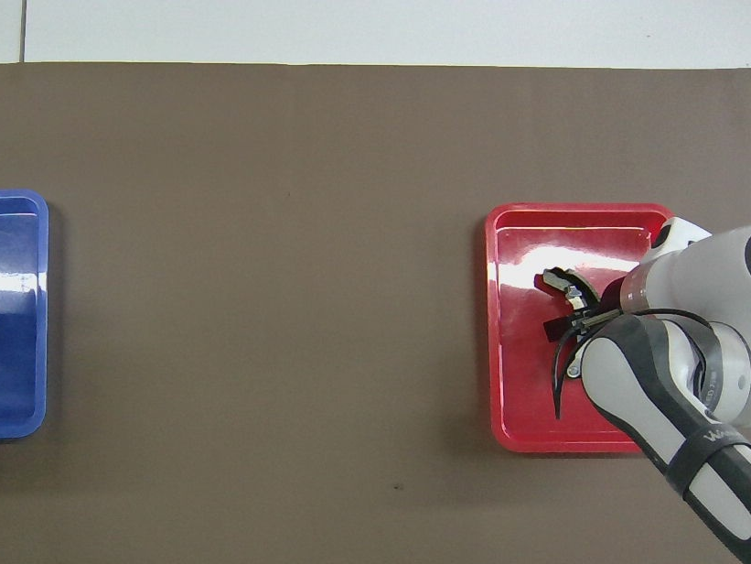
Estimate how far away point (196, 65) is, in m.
0.895
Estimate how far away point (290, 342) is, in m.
0.852
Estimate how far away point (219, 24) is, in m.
0.914
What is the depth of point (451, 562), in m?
0.818
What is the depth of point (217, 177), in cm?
88.4
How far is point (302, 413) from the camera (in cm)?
84.7
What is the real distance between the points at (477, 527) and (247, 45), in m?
0.747
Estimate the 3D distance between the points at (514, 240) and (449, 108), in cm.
20.9
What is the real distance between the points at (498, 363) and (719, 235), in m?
0.321
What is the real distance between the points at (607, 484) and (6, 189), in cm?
90.3
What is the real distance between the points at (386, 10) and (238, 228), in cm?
39.1
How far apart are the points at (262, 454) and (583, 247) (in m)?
0.527
